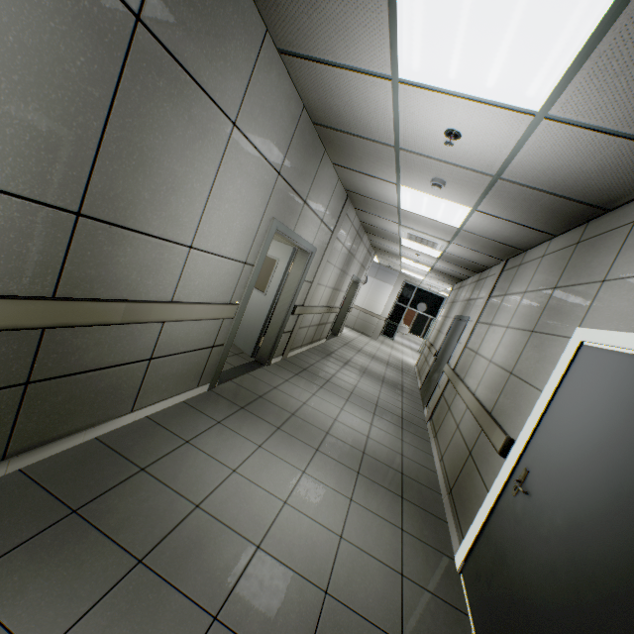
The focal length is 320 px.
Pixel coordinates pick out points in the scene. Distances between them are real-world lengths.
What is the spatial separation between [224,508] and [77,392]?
4.23 feet

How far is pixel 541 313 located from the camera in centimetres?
328

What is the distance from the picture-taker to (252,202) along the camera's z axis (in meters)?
3.09

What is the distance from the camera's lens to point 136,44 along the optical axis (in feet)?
5.21

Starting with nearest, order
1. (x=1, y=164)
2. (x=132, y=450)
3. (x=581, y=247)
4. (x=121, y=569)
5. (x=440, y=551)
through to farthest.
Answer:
(x=1, y=164), (x=121, y=569), (x=132, y=450), (x=440, y=551), (x=581, y=247)

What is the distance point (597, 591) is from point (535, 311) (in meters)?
2.66

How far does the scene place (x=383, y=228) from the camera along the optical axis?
705cm

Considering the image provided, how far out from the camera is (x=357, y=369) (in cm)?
793

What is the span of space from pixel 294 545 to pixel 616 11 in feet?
11.0

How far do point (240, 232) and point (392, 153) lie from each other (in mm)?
1838

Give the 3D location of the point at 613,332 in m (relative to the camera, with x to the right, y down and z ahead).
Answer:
(1.91, 0.10, 2.04)

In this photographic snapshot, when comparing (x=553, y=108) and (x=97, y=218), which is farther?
(x=553, y=108)

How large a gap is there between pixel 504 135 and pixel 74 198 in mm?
2859

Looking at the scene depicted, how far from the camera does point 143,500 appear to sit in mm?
2078

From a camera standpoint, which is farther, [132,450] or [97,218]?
[132,450]

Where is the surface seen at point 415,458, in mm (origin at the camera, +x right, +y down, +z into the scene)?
(1352, 1936, 4348)

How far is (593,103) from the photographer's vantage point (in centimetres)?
181

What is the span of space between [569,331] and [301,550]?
2.68 m

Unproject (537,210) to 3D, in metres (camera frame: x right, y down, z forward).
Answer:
(2.31, -1.12, 3.33)

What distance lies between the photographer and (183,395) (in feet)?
11.1

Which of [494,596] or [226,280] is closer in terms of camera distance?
[494,596]

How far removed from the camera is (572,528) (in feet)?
5.57

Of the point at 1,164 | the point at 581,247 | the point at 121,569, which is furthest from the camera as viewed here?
the point at 581,247
